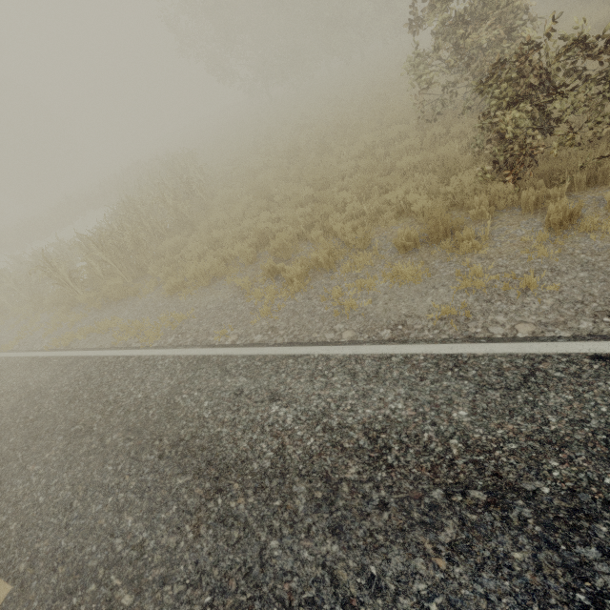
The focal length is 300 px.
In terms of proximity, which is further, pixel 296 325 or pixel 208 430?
pixel 296 325

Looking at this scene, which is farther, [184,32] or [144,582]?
[184,32]

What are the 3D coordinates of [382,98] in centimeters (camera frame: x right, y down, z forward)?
(383, -1017, 1503)

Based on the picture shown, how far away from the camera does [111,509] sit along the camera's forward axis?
387cm

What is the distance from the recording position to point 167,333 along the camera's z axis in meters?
7.00

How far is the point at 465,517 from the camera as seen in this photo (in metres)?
2.57

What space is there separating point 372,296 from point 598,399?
312cm

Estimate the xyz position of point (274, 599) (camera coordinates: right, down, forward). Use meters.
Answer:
(-0.27, 2.53, 2.63)

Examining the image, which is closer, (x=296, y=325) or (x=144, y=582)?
(x=144, y=582)

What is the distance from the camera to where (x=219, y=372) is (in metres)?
5.11

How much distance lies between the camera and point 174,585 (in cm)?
298

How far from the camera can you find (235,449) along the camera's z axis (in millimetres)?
3865

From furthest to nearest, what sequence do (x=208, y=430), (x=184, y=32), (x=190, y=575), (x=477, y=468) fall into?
1. (x=184, y=32)
2. (x=208, y=430)
3. (x=190, y=575)
4. (x=477, y=468)

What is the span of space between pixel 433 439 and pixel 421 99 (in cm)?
997

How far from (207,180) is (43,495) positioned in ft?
46.1

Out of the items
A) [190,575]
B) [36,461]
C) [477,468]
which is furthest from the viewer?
[36,461]

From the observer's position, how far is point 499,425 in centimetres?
300

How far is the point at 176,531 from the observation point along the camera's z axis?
336 cm

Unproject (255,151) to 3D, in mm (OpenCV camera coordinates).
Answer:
(-2824, -8856, 17547)

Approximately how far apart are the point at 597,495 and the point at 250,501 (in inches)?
122

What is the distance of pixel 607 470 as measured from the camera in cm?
248

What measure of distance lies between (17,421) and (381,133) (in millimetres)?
13359
